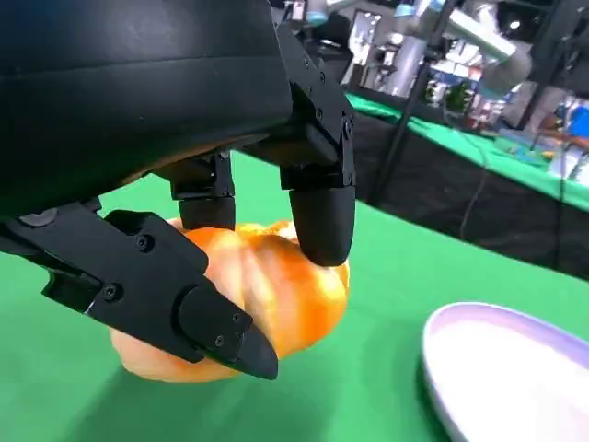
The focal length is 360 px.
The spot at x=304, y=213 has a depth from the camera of 0.137 m.
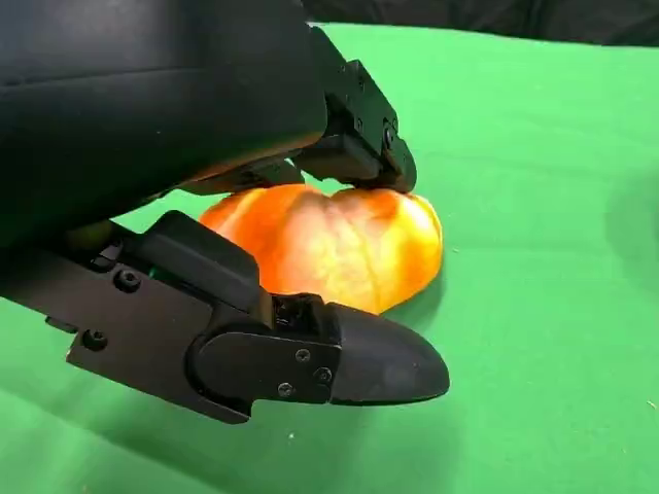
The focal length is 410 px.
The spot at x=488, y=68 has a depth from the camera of 0.386 m.
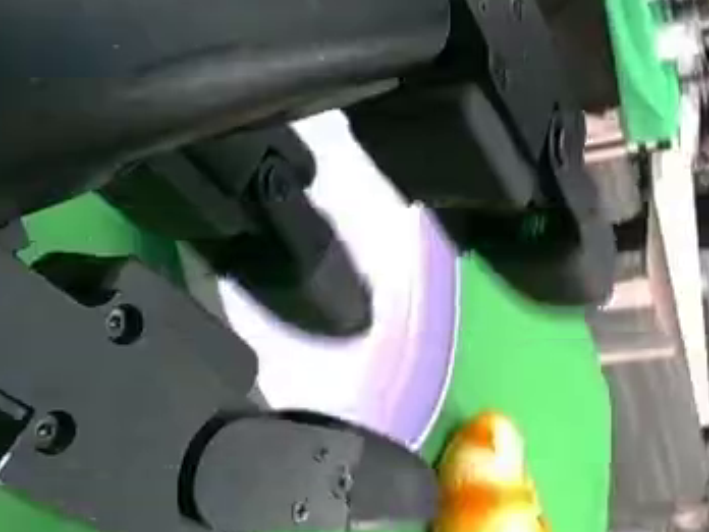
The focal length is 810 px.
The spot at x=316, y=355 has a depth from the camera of 0.308 m.
